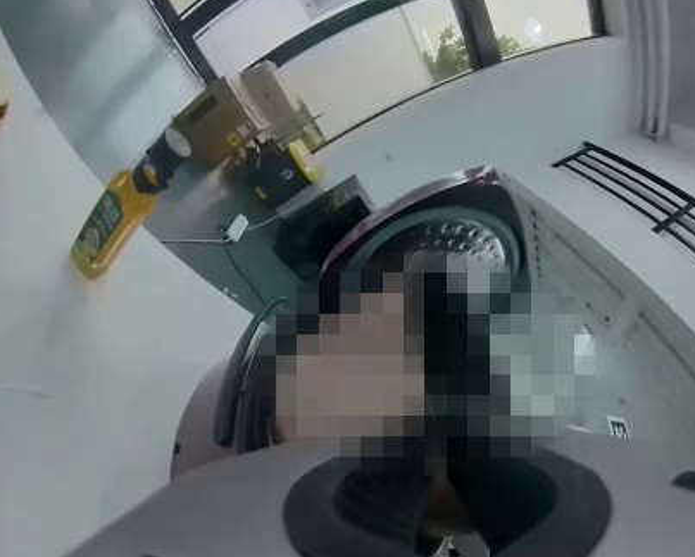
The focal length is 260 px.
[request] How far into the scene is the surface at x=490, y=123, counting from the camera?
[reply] Approx. 222 centimetres
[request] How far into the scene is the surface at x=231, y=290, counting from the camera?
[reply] Approx. 163 centimetres
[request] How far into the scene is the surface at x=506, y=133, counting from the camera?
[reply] Approx. 226 centimetres
